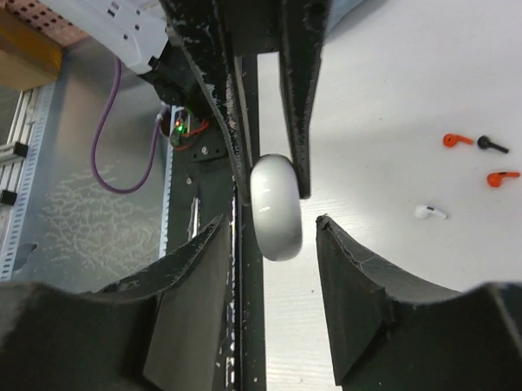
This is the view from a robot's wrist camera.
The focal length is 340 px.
Input: After going 200 millimeters forward, am I still short of the white earbud seen at column 422, row 211? True or false?
Output: False.
Input: Is the gripper more to the left than the white earbud seen at column 422, row 211 is? True or false?
Output: True.
